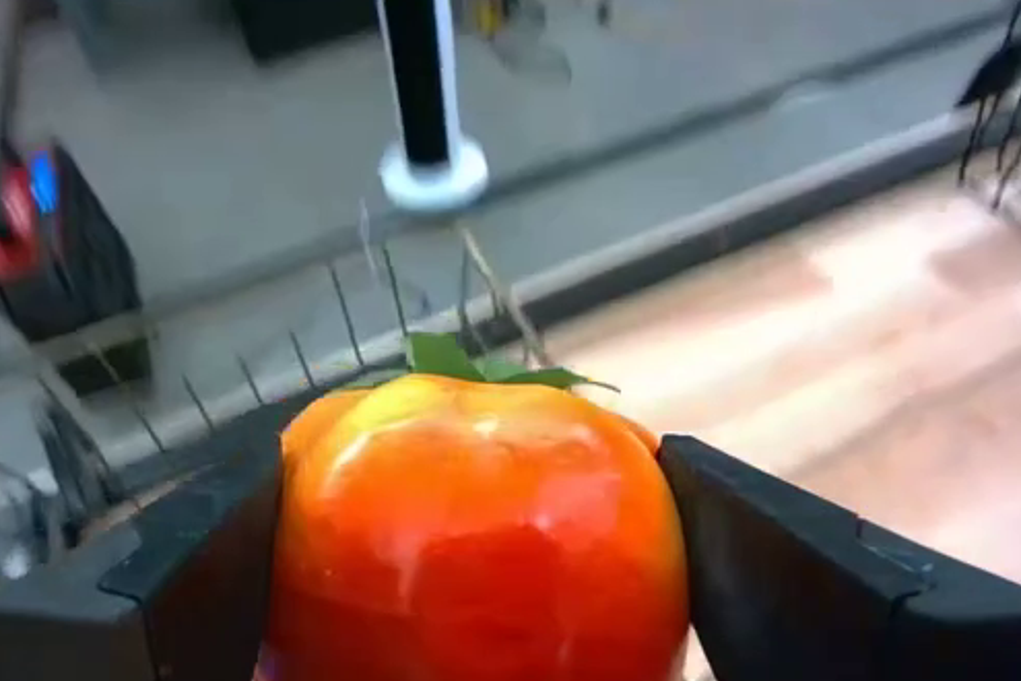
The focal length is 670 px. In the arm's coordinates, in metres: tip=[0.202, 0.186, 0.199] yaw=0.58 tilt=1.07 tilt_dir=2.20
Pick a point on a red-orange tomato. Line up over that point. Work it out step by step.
Red-orange tomato: pixel (481, 556)
Going straight down, the gripper lands at: (473, 462)
Error right in the picture ≈ 0.000 m
Error up in the picture ≈ -0.022 m
Picture right, in the arm's axes = (cos(yaw), sin(yaw)) = (cos(0.58), sin(0.58)) = (0.836, 0.548)
Picture up, in the arm's axes = (-sin(yaw), cos(yaw)) = (-0.548, 0.836)
Move = error right × picture right + error up × picture up = 0.000 × (0.836, 0.548) + (-0.022) × (-0.548, 0.836) = (0.012, -0.018) m
Goal = tip + move = (0.202, 0.186) + (0.012, -0.018) = (0.214, 0.168) m
Distance to move = √(0.012² + (-0.018)²) = 0.022 m
Lined up before the move (within 0.02 m)? 0.022 ≥ 0.02, so no
